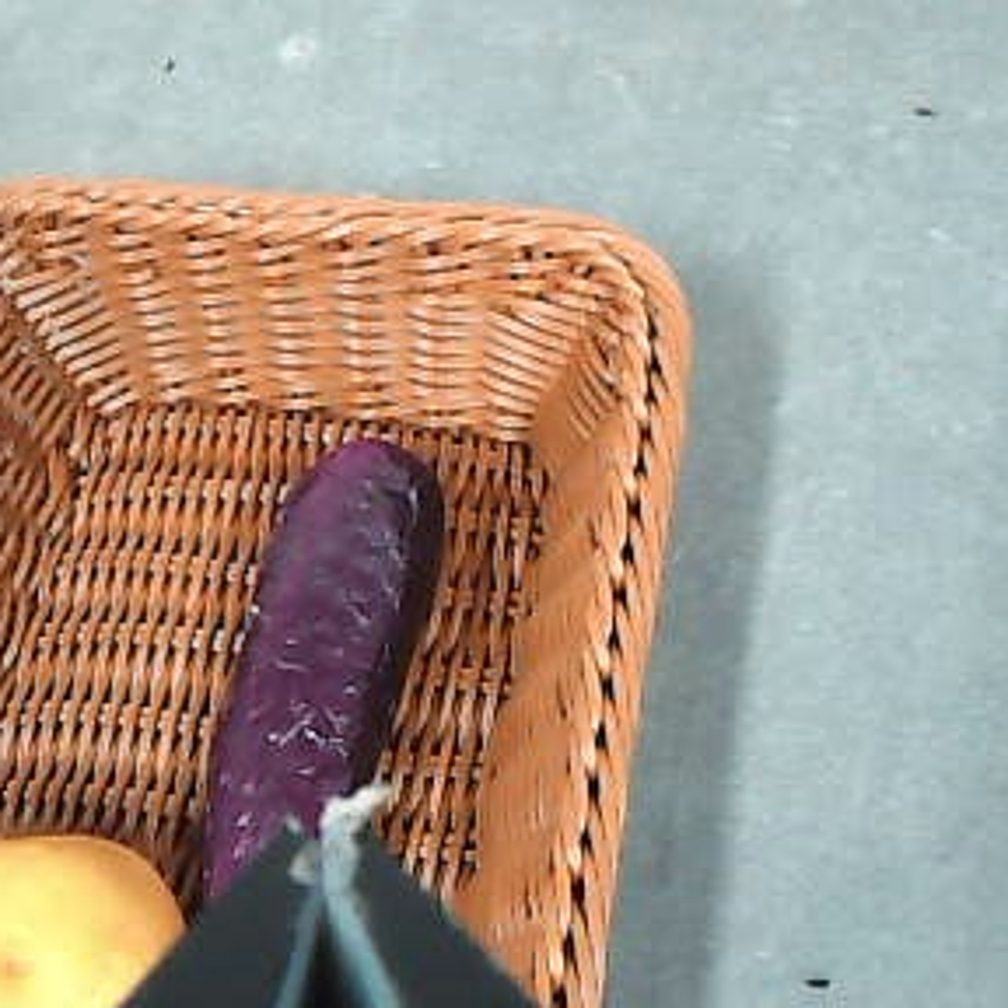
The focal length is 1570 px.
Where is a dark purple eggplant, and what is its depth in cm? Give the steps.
Pixel: (351, 568)
Edges: (242, 651), (397, 692)
Size in the image = √((397 − 242)² + (692 − 651)²) = 160 px
Physical size ≈ 3.7 cm
Distance = focal length × physical size / size in the image = 1570 × 3.7 / 160 = 36.3 cm
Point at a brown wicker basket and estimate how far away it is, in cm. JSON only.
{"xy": [110, 369], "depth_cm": 42.8}
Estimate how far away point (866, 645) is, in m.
0.383
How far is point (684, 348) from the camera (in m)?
0.352
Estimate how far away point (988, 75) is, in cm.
44.6
